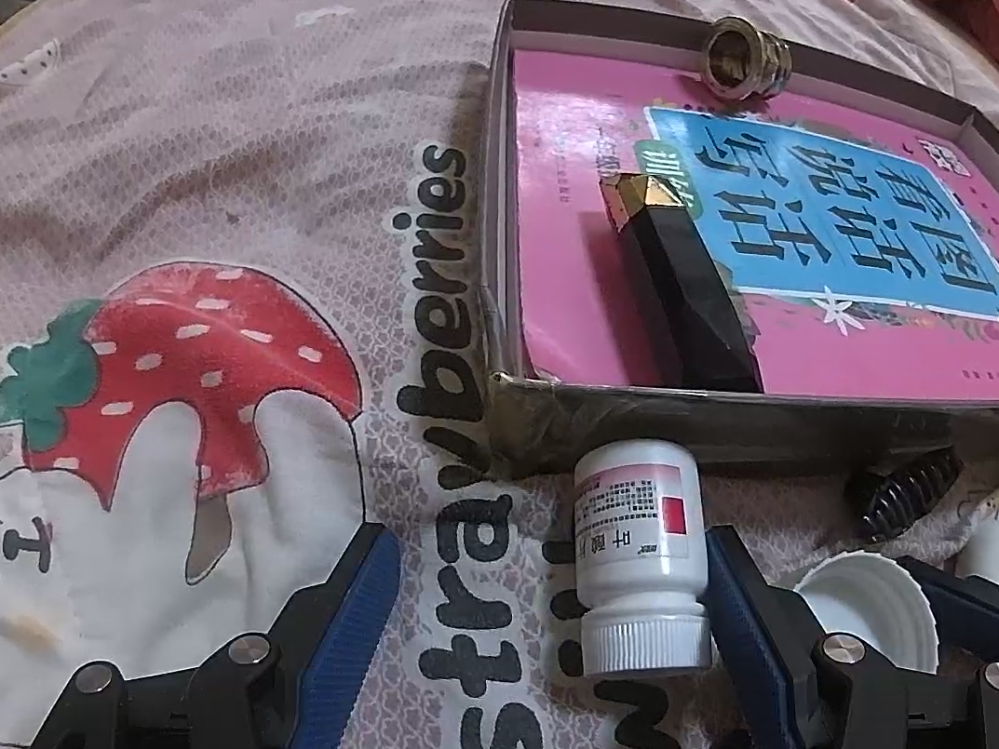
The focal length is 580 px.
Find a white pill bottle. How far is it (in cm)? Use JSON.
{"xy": [638, 567], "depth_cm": 10.0}
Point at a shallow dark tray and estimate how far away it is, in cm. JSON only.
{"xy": [749, 418], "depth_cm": 11.4}
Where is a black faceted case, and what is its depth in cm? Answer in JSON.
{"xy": [684, 297], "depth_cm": 13.3}
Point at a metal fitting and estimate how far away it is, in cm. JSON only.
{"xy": [745, 60], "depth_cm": 22.7}
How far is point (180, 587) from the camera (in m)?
0.101
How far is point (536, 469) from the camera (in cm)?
12.4
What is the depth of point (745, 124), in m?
0.235
